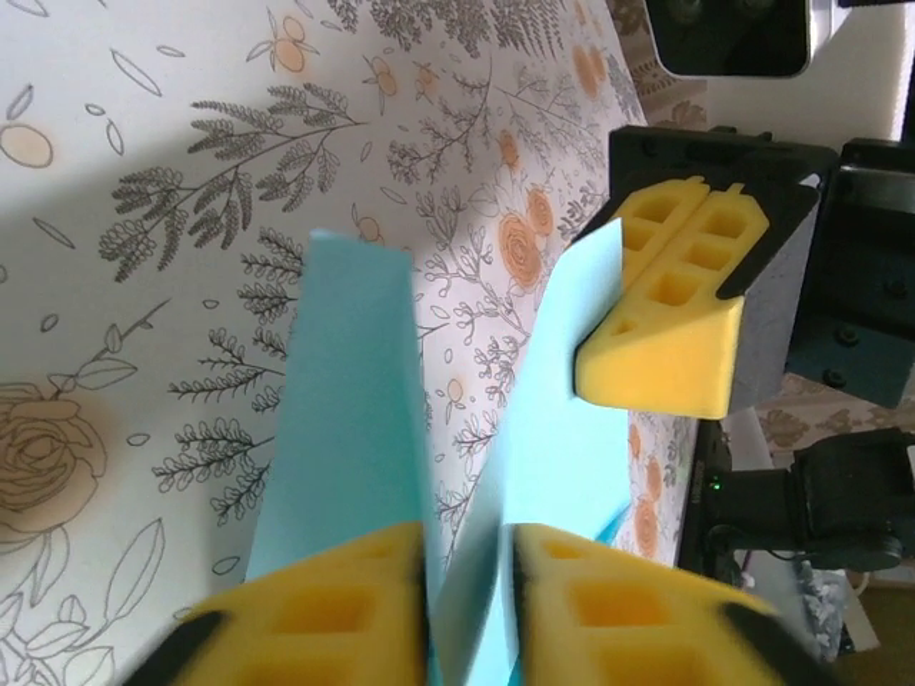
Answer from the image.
Input: What's the along-axis gap between the gripper tips and the light-blue paper seen at (535, 468) in meters? Roughly is fine. Answer in a sentence.
Output: Moving straight along its axis, the tool tip reaches the level of the light-blue paper seen at (535, 468) after 0.03 meters.
Input: To center the gripper on the light-blue paper seen at (535, 468), go left or right? Answer in a sentence.
Output: The side of the gripper that the light-blue paper seen at (535, 468) is on is the right.
